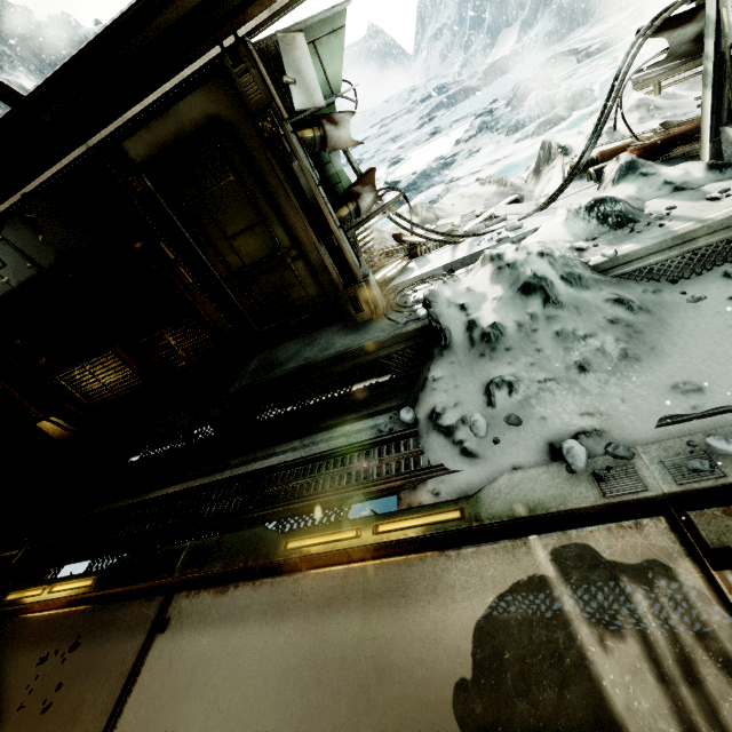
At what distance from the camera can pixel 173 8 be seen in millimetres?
2807

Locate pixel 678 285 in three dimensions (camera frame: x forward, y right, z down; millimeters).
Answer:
(2932, 2506, -646)

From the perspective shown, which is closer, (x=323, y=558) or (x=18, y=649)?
(x=323, y=558)

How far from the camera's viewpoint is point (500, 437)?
2691mm

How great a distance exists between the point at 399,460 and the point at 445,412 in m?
0.54

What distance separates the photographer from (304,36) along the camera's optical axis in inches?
143

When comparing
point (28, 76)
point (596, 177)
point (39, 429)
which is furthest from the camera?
point (28, 76)

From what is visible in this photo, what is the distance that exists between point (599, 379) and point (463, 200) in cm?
559

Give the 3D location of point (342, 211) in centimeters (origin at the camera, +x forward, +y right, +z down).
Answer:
(416, -27, -176)

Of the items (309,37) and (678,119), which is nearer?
(309,37)

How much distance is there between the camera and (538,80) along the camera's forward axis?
13.7 m

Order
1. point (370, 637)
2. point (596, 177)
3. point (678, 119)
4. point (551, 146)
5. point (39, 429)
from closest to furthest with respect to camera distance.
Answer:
1. point (370, 637)
2. point (596, 177)
3. point (678, 119)
4. point (39, 429)
5. point (551, 146)

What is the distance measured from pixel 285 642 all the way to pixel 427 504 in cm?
124

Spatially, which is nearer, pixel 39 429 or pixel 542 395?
pixel 542 395

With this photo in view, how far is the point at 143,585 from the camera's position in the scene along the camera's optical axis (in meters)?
3.20

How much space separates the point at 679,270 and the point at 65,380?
26.0 feet

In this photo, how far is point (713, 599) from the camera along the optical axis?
1628 millimetres

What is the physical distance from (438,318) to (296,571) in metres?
2.42

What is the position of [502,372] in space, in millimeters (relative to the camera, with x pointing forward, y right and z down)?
(2920, 1090, 50)

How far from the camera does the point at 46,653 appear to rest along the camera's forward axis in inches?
123

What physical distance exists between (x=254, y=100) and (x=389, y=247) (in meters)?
2.95

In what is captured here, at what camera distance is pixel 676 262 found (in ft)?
9.75

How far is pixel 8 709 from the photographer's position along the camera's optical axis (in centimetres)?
286
